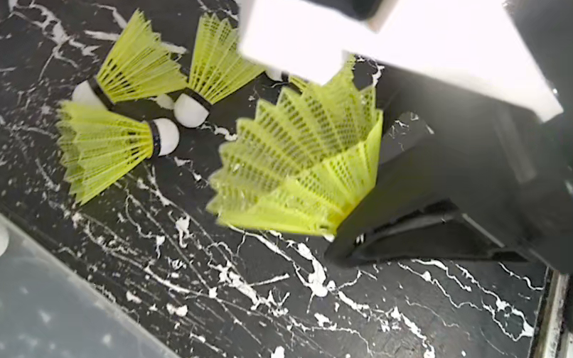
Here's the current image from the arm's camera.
straight-line distance the spot at pixel [534, 142] to the spot at pixel [115, 308] (inches): 10.9
straight-line distance the spot at pixel [529, 276] to the spot at pixel [232, 82] (inches): 11.8
straight-line distance the spot at pixel [36, 260] to the spot at pixel [143, 308] (inches): 3.0
